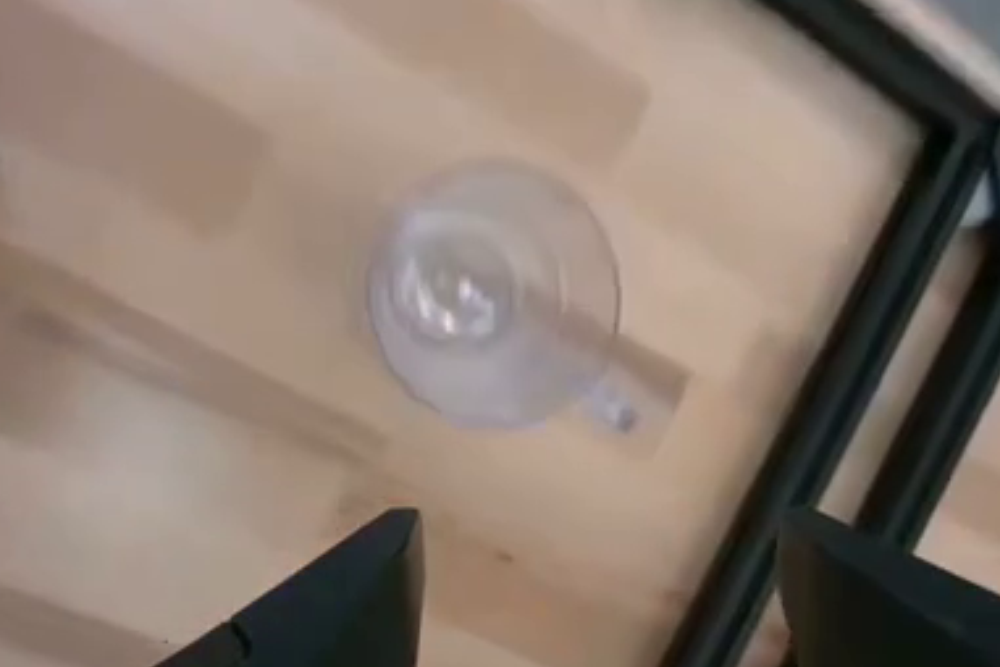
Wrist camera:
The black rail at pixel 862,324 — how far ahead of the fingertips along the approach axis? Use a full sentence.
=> Ignoring sideways offset, the black rail at pixel 862,324 is ahead of the fingertips along the gripper's pointing direction by 24.6 cm.
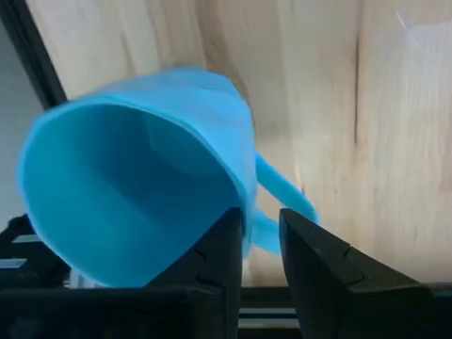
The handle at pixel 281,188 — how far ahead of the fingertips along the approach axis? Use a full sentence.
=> Ignoring sideways offset, the handle at pixel 281,188 is ahead of the fingertips along the gripper's pointing direction by 5.3 cm.
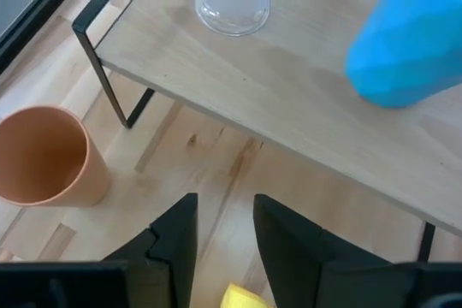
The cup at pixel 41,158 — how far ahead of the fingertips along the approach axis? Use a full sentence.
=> Ignoring sideways offset, the cup at pixel 41,158 is ahead of the fingertips along the gripper's pointing direction by 17.4 cm.
